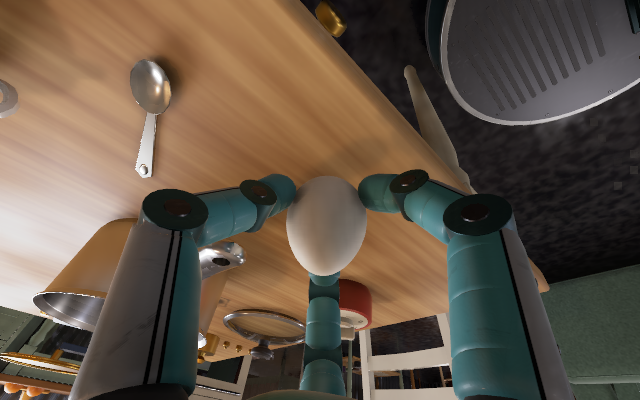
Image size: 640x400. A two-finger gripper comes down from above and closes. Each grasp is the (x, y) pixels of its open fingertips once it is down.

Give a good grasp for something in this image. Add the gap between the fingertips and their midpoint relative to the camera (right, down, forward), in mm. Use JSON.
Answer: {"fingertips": [[117, 63], [190, 105]], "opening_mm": 48, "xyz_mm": [-112, -78, 173]}

